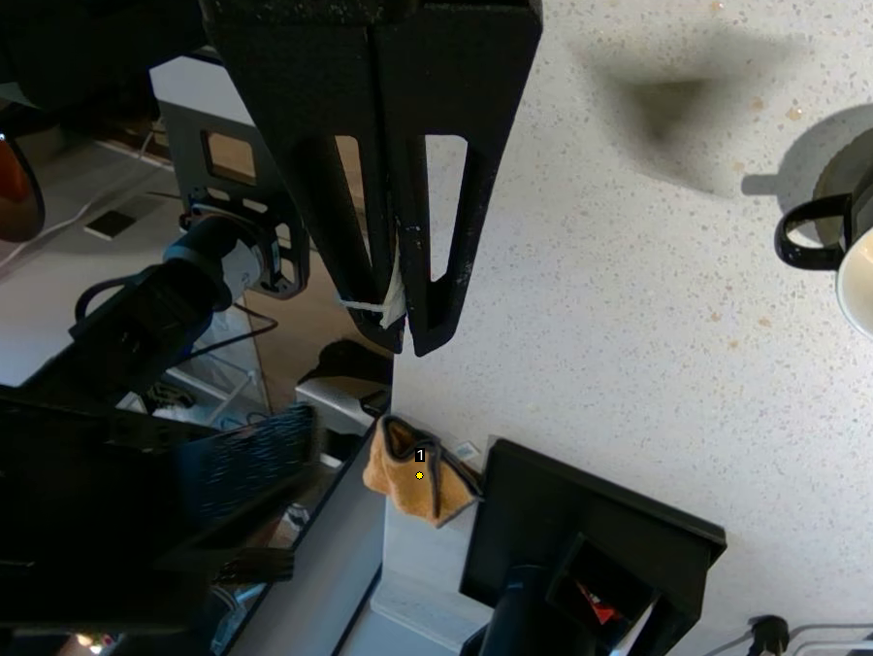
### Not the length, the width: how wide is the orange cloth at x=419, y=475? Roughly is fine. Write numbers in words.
Five inches

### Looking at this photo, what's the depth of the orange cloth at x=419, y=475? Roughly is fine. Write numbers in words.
Twenty-seven inches

